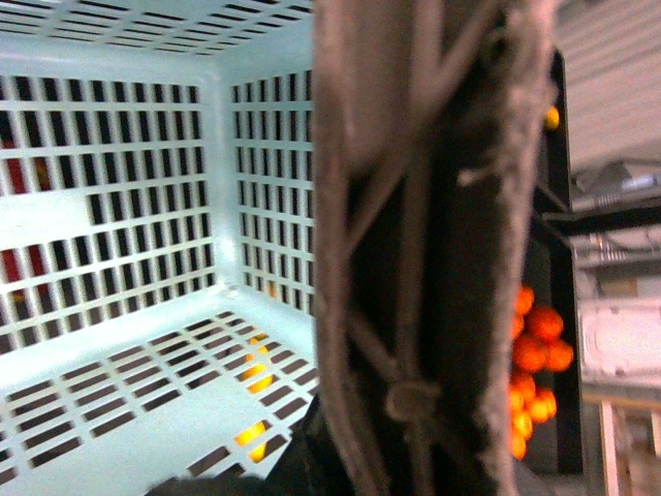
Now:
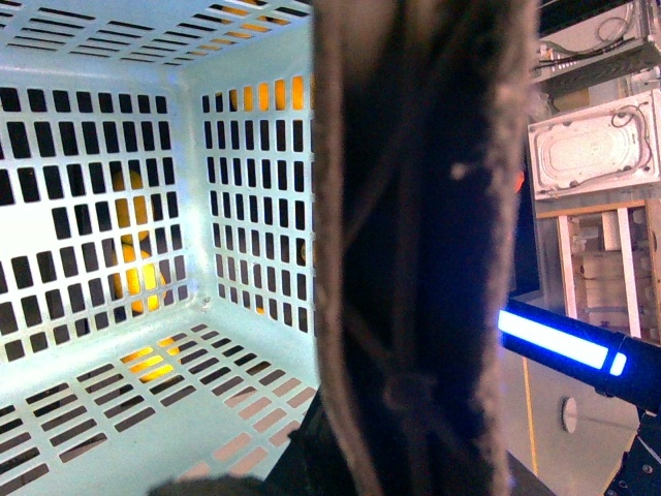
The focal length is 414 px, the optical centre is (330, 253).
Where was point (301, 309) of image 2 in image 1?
hidden
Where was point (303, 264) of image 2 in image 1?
hidden
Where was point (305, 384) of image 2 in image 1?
hidden
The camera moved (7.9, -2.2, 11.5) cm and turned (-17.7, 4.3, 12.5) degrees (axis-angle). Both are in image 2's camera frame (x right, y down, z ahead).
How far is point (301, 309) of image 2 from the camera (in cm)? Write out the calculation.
Match in image 1: hidden, so can't triangulate
Depth by eye ≈ 29.3 cm
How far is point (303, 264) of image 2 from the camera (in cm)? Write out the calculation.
Match in image 1: hidden, so can't triangulate
Depth by eye ≈ 28.1 cm
